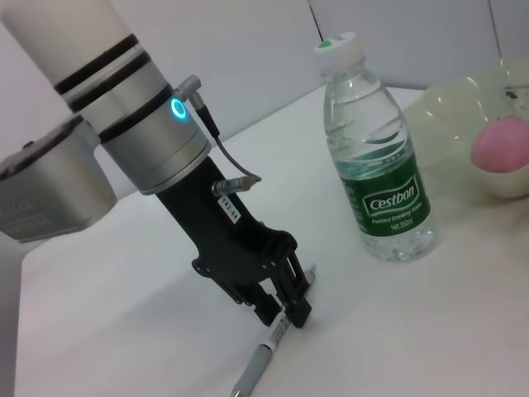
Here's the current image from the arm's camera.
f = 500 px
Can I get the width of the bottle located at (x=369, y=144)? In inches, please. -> It measures about 2.2 inches.
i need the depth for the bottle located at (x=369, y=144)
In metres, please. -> 0.351 metres, roughly.
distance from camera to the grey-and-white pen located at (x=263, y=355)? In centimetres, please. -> I'd estimate 35.8 centimetres.
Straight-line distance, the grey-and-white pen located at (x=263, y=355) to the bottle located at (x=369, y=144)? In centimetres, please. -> 16.7 centimetres or so.
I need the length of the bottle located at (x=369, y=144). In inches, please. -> I'd guess 6.9 inches.
